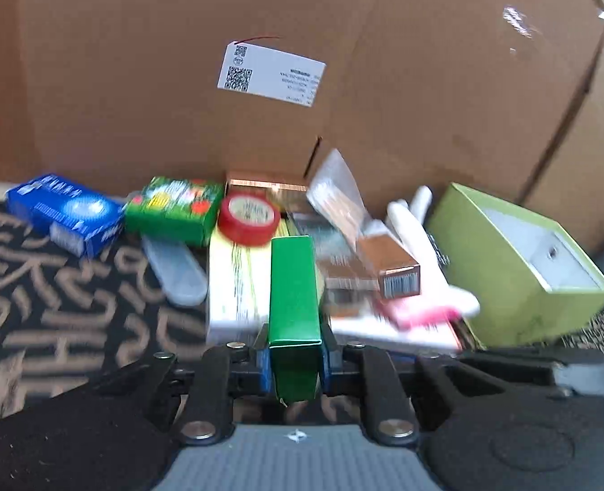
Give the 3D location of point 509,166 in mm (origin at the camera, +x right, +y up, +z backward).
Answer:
(263, 101, -358)

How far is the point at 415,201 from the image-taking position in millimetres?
314

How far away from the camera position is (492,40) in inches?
9.55

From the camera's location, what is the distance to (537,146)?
347mm

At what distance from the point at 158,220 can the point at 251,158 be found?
0.328 ft

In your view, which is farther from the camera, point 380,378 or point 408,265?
point 408,265

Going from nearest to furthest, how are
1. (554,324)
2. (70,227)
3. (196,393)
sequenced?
(196,393) < (70,227) < (554,324)

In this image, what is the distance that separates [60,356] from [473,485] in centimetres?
18.3

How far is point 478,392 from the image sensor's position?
0.248 feet

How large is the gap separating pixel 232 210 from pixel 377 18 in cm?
19.0

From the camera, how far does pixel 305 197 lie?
0.286 metres

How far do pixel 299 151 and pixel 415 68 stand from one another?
12.9 cm

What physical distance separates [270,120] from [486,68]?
222 millimetres

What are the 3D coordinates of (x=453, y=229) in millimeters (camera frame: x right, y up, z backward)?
(155, 17, -320)

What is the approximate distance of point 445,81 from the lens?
266 millimetres

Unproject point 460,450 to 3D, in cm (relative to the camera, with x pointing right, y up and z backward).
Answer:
(3.0, -3.8, -4.9)

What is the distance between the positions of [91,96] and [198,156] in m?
0.104

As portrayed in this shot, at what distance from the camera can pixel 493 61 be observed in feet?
0.846

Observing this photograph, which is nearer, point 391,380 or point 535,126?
point 391,380

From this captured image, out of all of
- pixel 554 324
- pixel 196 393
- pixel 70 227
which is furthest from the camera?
pixel 554 324

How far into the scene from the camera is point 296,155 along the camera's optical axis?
0.284m

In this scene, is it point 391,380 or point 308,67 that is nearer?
point 391,380

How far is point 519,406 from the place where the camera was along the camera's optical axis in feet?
0.188
